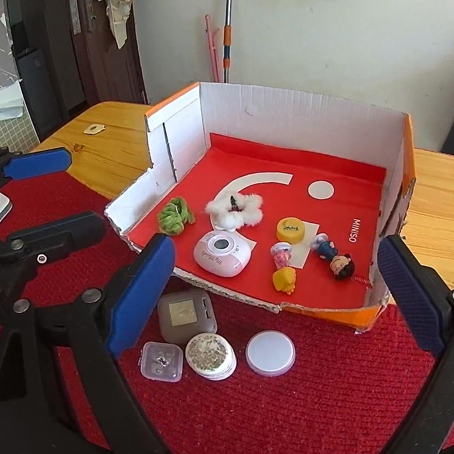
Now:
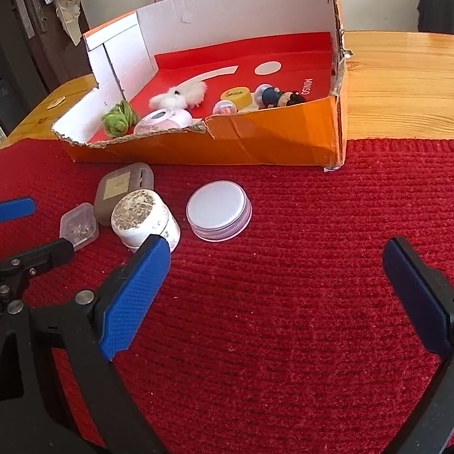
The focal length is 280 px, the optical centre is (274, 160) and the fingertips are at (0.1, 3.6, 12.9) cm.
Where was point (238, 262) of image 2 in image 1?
[281, 395]
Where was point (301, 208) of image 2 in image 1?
[332, 361]
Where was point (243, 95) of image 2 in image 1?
[299, 233]
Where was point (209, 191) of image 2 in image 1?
[265, 339]
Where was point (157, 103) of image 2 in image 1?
[215, 214]
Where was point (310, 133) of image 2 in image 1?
[354, 320]
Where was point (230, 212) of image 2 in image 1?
[281, 363]
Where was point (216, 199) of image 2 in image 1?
[271, 348]
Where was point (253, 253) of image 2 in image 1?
[292, 391]
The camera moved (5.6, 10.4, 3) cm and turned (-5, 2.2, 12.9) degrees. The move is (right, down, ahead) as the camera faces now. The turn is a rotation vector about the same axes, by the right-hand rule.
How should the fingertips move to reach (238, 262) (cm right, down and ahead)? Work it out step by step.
In image 1: (281, 395)
Lens distortion: too large to triangulate
Depth by eye ≈ 14.3 cm
Right of the camera ≈ -1.9 cm
Down from the camera ≈ 5.5 cm
Offset = (right, down, depth) − fingertips = (-1.9, 5.5, 14.3) − (0.1, 3.6, 12.9) = (-2.0, 1.9, 1.4) cm
Between the fingers? no
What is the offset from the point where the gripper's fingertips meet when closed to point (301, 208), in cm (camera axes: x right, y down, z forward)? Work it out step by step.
In image 1: (332, 361)
Lens distortion: too large to triangulate
Depth by eye ≈ 16.4 cm
Right of the camera = (x − centre x) × depth / focal length = (301 − 274) × 16.4 / 280 = 1.6 cm
Down from the camera = (y − centre y) × depth / focal length = (208 − 160) × 16.4 / 280 = 2.8 cm
Offset = (right, down, depth) − fingertips = (1.6, 2.8, 16.4) − (0.1, 3.6, 12.9) = (1.5, -0.8, 3.5) cm
Between the fingers? no
